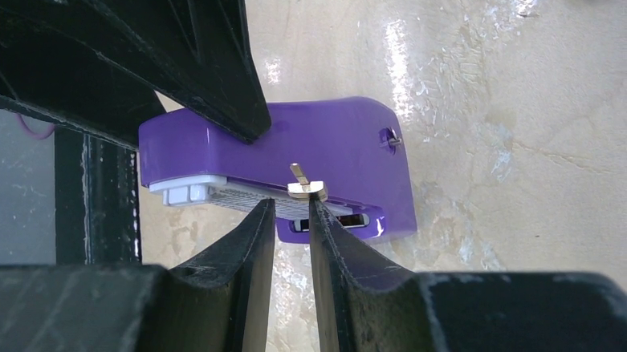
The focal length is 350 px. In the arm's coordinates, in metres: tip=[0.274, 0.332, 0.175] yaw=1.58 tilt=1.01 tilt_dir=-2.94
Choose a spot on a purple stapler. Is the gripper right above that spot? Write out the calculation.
Purple stapler: pixel (337, 135)
Going straight down, the gripper lands at: (345, 224)
Error right in the image ≈ 0.018 m (measured parallel to the ground, though from here the point appears left of the landing spot)
Error up in the image ≈ 0.044 m
Image right, in the arm's axes = (cos(yaw), sin(yaw)) = (cos(1.58), sin(1.58)) = (-0.009, 1.000)
Image up, in the arm's axes = (-sin(yaw), cos(yaw)) = (-1.000, -0.009)
Move = error right * image right + error up * image up = 0.018 * (-0.009, 1.000) + 0.044 * (-1.000, -0.009) = (-0.044, 0.018) m
Goal = tip + move = (0.274, 0.332) + (-0.044, 0.018) = (0.230, 0.350) m
Length of the move = sqrt((-0.044)^2 + 0.018^2) = 0.048 m
Lined up (within 0.02 m)? 0.048 >= 0.02, so no
